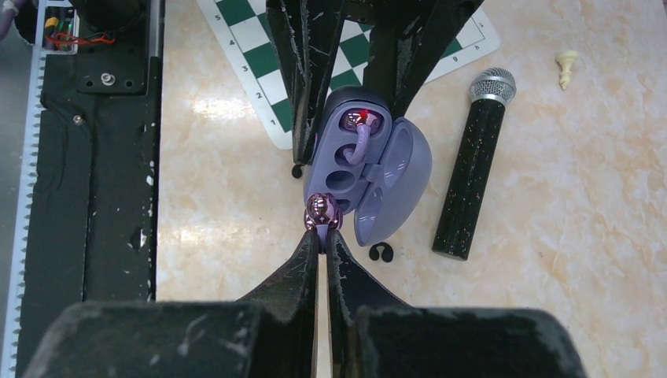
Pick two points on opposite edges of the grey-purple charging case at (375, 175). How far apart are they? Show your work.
Real size ≈ 5.0 cm
Edge pixels: (317, 131), (415, 206)
Size in pixels = √((415 − 317)² + (206 − 131)²) = 123 px
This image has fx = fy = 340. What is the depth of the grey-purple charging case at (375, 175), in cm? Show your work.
Depth = focal length × real size ÷ size in pixels = 340 × 5.0 ÷ 123 = 13.8 cm
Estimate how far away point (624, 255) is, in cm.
42.1
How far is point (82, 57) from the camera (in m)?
0.368
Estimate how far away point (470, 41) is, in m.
0.445
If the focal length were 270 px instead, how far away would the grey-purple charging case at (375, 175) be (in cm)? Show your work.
Depth = focal length × real size ÷ size in pixels = 270 × 5.0 ÷ 123 = 11.0 cm
